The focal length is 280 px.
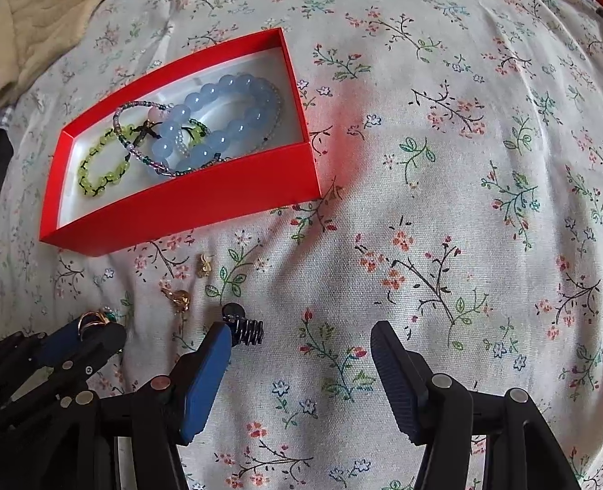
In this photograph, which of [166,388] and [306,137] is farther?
[306,137]

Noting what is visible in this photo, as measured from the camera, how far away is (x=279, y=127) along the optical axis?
129 mm

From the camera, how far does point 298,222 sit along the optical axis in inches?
6.21

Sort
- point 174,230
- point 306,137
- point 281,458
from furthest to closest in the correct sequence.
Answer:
point 174,230 > point 281,458 > point 306,137

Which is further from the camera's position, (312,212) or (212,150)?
(312,212)

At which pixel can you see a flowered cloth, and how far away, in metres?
(447, 175), 0.145 metres

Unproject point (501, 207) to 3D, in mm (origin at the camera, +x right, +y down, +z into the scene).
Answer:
(121, -24, 137)

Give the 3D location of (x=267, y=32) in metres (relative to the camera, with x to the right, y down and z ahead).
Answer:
(-0.020, -0.126, 0.130)

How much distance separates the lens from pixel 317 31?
187 millimetres

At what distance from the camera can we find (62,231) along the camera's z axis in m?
0.125

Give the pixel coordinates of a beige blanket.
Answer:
[29, 17]

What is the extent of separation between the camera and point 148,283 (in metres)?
0.165

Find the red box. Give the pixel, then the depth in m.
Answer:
(184,207), 0.139 m

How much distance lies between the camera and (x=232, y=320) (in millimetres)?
146

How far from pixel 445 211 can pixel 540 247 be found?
2.85 inches

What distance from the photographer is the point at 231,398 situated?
0.142m

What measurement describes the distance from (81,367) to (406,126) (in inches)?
9.46

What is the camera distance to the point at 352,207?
149mm

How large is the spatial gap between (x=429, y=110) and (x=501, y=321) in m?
0.139

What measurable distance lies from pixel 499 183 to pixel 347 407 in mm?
160
